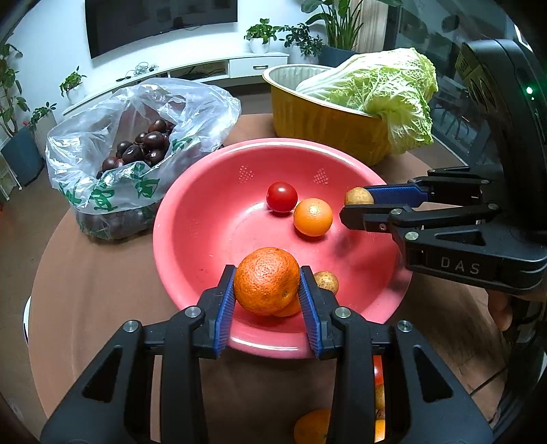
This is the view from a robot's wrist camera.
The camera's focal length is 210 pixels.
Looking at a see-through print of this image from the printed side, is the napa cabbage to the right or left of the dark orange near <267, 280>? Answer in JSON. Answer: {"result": "right"}
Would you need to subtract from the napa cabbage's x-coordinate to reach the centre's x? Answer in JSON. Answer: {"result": "yes"}
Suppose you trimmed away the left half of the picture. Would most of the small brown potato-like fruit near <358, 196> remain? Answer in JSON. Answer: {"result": "yes"}
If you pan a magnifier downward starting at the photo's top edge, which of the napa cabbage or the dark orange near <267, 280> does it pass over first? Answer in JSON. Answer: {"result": "the napa cabbage"}
